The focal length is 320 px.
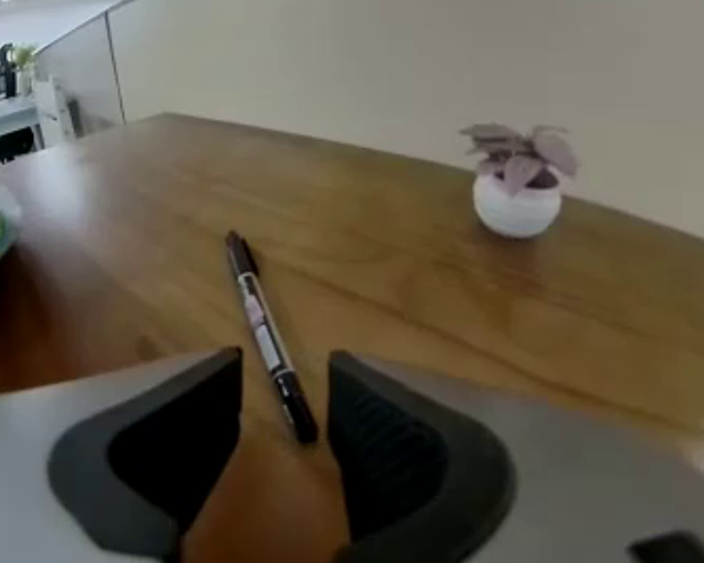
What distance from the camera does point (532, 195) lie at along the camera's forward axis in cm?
19.5

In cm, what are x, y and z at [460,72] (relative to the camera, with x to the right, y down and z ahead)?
(11.5, -19.3, 26.4)

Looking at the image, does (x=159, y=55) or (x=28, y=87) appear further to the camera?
(x=28, y=87)

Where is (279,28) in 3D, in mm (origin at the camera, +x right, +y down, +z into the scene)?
(-82, -320, 313)

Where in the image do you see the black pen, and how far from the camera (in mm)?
[262, 334], 148 mm

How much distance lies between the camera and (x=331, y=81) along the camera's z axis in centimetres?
32.9

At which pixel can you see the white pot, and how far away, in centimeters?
(521, 199), 19.8 centimeters

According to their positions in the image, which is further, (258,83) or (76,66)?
(76,66)

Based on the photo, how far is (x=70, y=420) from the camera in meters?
0.05

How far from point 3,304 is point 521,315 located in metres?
0.32

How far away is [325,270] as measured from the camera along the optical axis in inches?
7.73

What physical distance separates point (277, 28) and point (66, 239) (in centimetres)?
35.5

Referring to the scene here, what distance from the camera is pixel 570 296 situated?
0.19 m

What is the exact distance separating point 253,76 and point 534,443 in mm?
482

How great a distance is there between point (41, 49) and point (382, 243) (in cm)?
188.5

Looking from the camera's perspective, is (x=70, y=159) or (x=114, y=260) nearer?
(x=114, y=260)

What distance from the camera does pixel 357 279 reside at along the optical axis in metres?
0.19

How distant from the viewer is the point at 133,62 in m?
0.49

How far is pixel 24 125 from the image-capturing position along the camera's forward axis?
67.0cm
